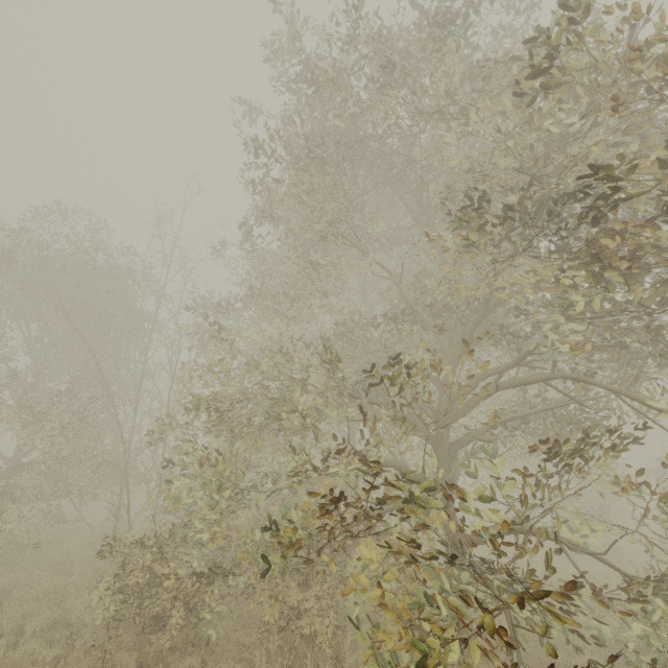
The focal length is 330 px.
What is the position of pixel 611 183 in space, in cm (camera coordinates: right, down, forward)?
(274, -149, 330)

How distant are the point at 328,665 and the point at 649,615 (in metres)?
5.49

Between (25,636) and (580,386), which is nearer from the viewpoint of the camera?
(580,386)

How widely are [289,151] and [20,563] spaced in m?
14.9

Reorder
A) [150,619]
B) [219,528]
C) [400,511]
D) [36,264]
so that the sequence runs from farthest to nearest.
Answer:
[36,264], [150,619], [219,528], [400,511]

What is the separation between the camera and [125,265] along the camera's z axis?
13.1 metres

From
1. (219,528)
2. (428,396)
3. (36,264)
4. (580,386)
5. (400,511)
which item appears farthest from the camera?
(36,264)

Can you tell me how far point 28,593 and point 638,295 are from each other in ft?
48.9

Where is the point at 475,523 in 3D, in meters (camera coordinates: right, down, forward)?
(1.35, 1.80, 3.18)

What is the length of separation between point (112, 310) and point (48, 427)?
14.7 ft

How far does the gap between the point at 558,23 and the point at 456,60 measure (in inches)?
61.7

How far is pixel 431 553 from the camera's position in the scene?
2939 mm

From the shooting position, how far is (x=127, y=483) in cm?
1091

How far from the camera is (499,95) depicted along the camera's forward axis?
18.3 ft

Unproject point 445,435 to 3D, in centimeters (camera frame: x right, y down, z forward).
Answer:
(239, 219, 719)

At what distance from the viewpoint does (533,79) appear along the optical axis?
354 cm

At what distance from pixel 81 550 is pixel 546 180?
17383 mm

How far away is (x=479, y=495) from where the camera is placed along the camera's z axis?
10.7 feet

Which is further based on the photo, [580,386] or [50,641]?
[50,641]

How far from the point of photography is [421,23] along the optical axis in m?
6.80

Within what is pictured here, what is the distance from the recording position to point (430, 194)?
6785 mm

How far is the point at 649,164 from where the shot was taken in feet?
10.8

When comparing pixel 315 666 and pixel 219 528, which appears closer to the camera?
pixel 219 528
